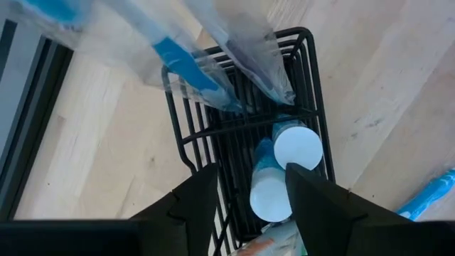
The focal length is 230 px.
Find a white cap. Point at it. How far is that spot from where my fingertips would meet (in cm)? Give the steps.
Where the fingertips would meet: pixel (250, 170), depth ≈ 11.0 cm
White cap: pixel (269, 198), depth ≈ 11.5 cm
Ahead = object depth - fingertip depth = 11.5 - 11.0 = 0.5 cm
Right of the fingertips ≈ 1.0 cm
Down from the fingertips ≈ 1.5 cm
Total distance = √(ahead² + right² + down²) = √(0.5² + 1.0² + 1.5²) = 1.9 cm
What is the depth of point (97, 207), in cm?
24.9
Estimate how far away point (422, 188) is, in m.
0.192
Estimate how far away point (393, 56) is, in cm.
18.3
